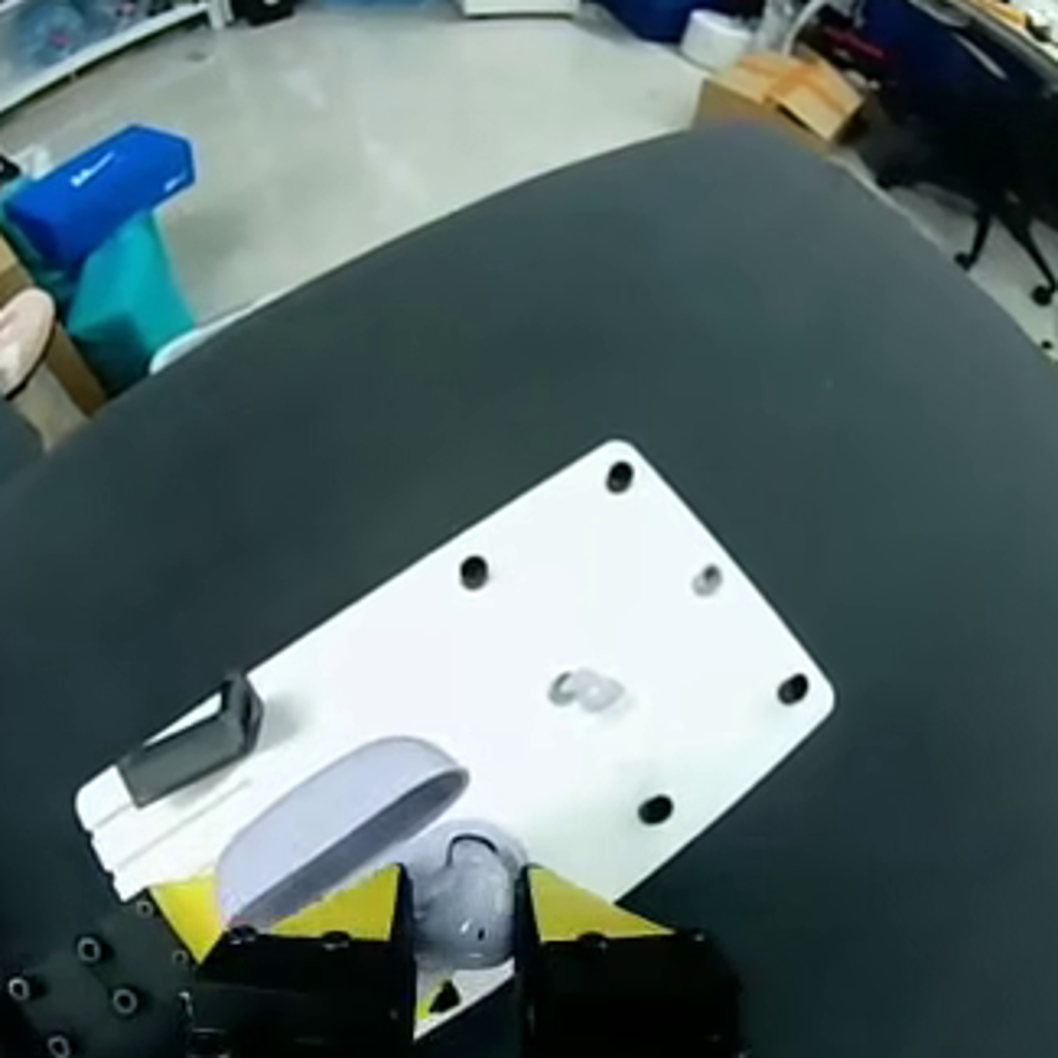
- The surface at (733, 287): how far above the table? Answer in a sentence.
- The surface at (733, 287) is 0.0cm above the table.
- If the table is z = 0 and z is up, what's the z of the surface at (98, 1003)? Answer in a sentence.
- Measured up from the table, the surface at (98, 1003) is at 15.4cm.
